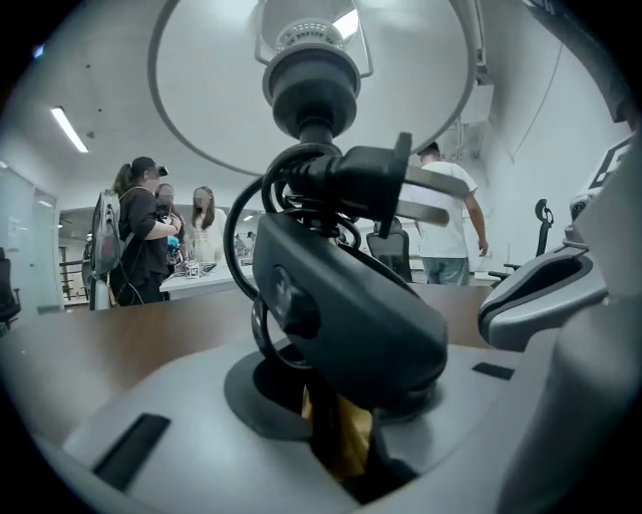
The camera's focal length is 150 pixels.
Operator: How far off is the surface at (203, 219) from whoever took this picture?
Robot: I'd say 114.4 cm.
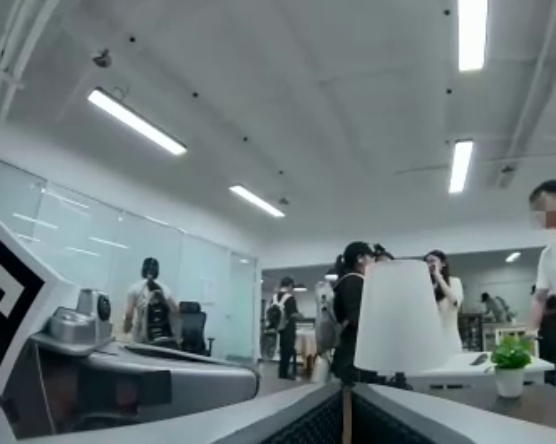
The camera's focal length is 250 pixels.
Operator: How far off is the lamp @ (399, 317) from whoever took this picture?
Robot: I'd say 31.6 cm.
